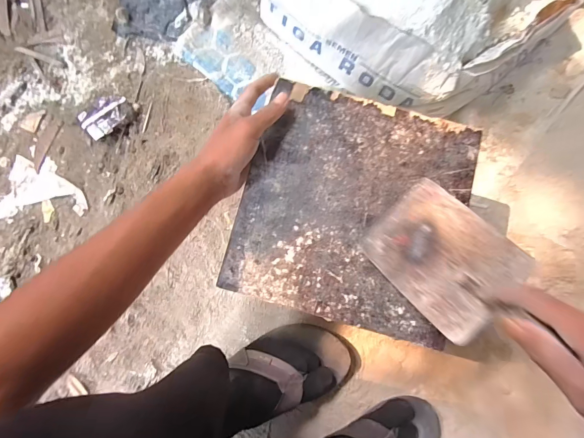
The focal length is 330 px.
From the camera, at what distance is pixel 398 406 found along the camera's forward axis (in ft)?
1.539

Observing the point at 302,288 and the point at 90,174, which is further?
the point at 90,174

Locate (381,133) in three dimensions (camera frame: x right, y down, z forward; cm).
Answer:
(10.1, -9.7, 37.2)

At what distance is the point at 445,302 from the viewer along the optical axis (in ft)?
1.061

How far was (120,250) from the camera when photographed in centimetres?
28.4

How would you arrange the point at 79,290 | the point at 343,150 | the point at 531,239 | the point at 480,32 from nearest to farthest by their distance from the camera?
the point at 79,290 < the point at 343,150 < the point at 480,32 < the point at 531,239

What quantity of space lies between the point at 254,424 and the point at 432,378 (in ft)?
0.902

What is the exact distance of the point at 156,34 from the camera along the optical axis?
0.548m

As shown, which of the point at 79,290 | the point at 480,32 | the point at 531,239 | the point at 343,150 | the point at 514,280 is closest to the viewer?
the point at 79,290

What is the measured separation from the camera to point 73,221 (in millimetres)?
539

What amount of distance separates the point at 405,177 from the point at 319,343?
0.877 ft

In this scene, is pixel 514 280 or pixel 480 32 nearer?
pixel 514 280

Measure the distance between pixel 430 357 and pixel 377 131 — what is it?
1.176ft

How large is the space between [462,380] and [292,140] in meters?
0.440

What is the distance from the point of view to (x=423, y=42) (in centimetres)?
44.2

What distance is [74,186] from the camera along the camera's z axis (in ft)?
1.783

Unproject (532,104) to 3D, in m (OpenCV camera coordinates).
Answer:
(0.390, -0.185, 0.536)

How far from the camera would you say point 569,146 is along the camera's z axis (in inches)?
20.68

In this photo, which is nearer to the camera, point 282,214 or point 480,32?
point 282,214

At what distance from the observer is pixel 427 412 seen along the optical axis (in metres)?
0.473

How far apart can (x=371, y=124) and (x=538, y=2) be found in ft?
1.321

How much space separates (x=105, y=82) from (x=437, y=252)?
57.5 centimetres

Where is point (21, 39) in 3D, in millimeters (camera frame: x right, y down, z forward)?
(-457, -302, 559)
